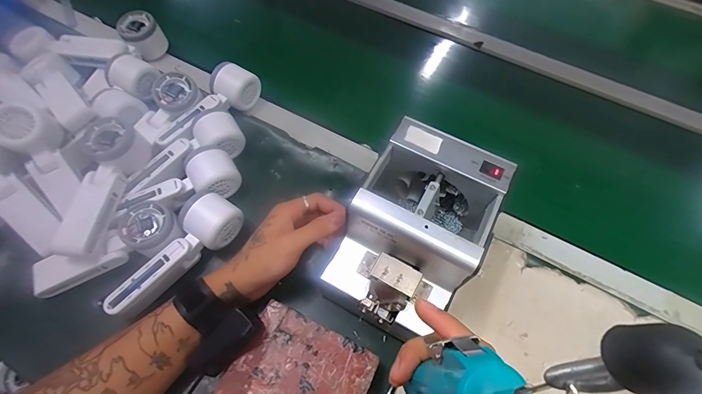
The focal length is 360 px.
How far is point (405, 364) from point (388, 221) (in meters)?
0.119

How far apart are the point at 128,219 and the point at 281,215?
0.180m

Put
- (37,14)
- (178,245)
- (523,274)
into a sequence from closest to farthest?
(178,245) < (523,274) < (37,14)

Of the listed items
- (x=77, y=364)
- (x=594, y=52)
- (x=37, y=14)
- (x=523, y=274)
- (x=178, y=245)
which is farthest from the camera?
(x=594, y=52)

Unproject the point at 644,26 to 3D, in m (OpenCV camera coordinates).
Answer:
(0.675, -0.393, 0.821)

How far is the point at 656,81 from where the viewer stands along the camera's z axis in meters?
0.884

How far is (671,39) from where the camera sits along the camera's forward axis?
81.4 centimetres

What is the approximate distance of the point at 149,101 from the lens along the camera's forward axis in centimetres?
52.5

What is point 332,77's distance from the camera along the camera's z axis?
1.077 m

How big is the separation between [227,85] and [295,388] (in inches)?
16.26

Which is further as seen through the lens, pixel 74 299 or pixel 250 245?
pixel 74 299

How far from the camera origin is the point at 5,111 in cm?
38.3

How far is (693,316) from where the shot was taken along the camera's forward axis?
16.74 inches

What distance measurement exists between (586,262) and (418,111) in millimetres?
1387

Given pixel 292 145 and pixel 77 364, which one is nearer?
pixel 77 364

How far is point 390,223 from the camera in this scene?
31.9 centimetres

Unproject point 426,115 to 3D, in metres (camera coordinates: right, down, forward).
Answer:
(0.369, -0.398, 1.737)

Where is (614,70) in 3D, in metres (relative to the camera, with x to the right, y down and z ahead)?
(0.676, -0.326, 0.915)

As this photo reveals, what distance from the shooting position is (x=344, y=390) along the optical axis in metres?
0.341

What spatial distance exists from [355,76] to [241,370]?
1.014 m

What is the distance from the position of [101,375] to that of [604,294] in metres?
0.539

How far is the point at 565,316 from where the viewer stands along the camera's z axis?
41.8cm

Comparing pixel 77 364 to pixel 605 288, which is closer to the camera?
pixel 77 364
